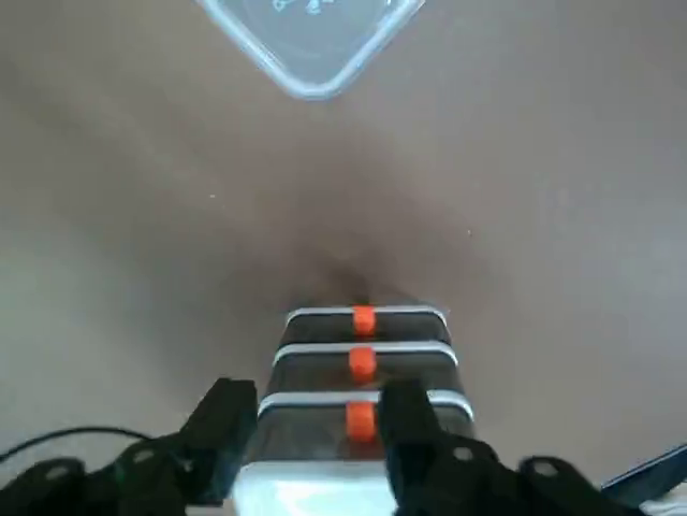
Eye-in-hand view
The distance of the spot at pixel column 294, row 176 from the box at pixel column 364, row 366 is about 14.0 centimeters.
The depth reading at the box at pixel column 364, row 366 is 26.3 centimeters.
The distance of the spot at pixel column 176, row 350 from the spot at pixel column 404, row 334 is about 20.8 centimeters.
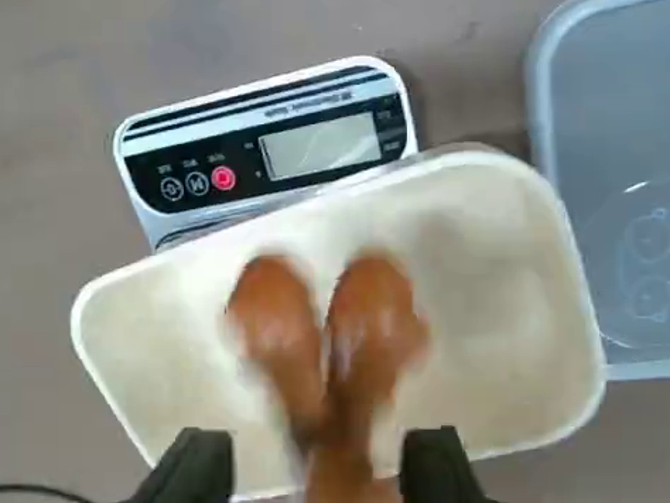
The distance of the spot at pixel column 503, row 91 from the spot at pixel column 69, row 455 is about 37.4 centimeters.
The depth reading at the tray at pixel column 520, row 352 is 22.4 centimeters.
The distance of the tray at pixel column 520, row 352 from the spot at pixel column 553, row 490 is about 15.7 centimeters.
